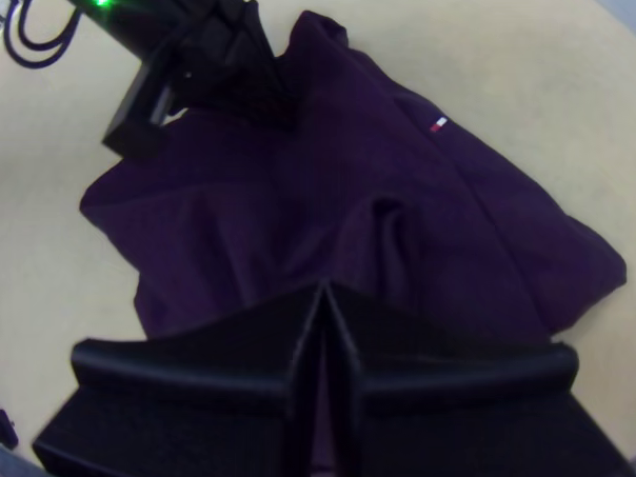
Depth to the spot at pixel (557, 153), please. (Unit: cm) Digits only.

18.7

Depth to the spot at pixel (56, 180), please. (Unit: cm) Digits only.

27.3

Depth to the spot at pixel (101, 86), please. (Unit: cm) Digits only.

27.8

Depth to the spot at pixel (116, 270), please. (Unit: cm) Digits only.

24.2

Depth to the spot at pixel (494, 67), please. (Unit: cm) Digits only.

20.3

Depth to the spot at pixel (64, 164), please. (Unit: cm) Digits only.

27.4

